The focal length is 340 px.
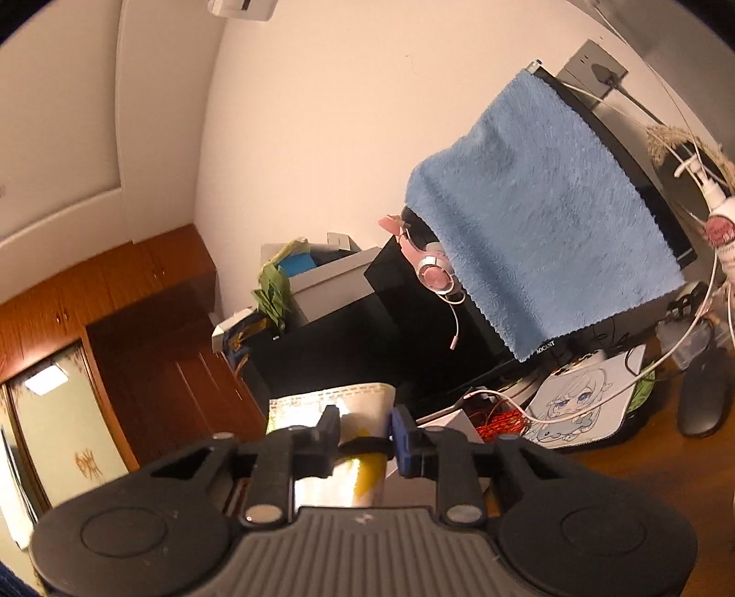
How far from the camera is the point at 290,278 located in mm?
787

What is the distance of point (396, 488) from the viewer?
0.370 m

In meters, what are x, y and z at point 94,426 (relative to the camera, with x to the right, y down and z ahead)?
(-1.639, 0.562, 1.519)

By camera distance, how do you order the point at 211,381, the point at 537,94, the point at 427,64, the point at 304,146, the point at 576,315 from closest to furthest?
the point at 537,94 < the point at 576,315 < the point at 427,64 < the point at 304,146 < the point at 211,381

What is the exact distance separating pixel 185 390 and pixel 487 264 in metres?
2.508

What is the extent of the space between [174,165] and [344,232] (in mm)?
1397

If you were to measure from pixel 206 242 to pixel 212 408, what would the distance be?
1248 mm

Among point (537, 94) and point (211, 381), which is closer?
point (537, 94)

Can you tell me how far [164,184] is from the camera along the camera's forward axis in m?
1.688

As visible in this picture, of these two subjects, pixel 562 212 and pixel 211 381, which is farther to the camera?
pixel 211 381

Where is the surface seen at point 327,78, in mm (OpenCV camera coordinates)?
(-113, -741, 786)

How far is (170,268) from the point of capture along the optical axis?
2.003 metres

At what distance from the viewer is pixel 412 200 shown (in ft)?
1.847

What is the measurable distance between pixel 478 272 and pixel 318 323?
38.8 centimetres

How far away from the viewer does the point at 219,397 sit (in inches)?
97.66

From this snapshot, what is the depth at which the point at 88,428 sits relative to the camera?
1495 mm

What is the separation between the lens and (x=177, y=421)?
223.6cm
